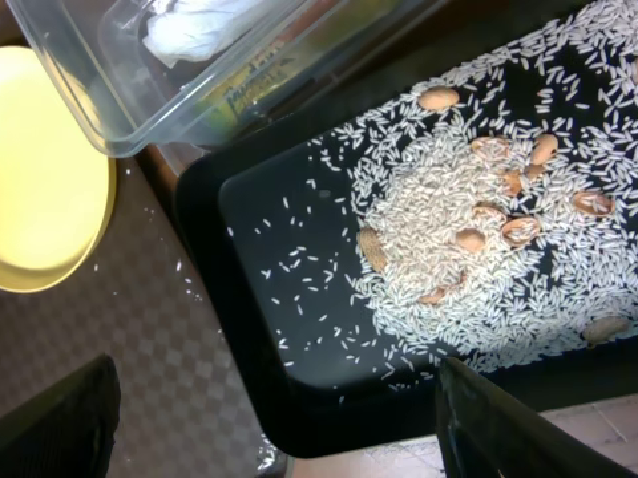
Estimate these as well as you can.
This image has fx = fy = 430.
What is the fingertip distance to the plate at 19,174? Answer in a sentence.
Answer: The separation between the fingertips and the plate at 19,174 measures 13.2 inches.
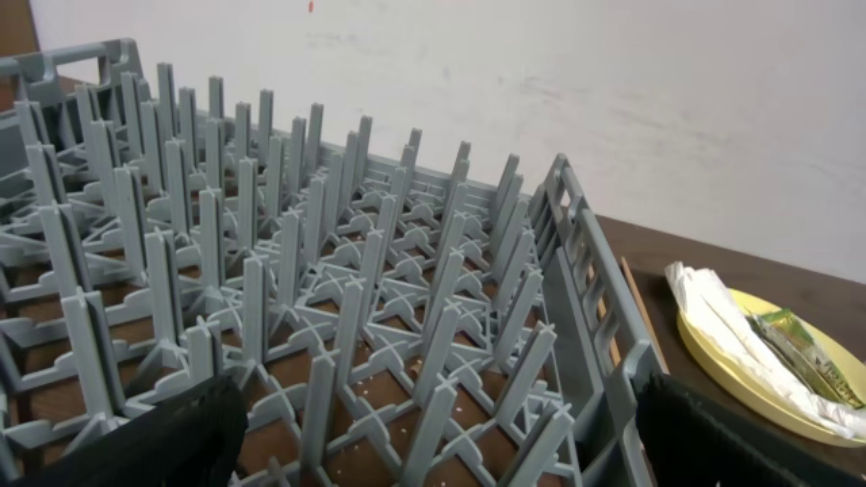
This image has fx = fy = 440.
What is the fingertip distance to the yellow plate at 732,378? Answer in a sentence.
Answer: The separation between the fingertips and the yellow plate measures 14.4 inches.
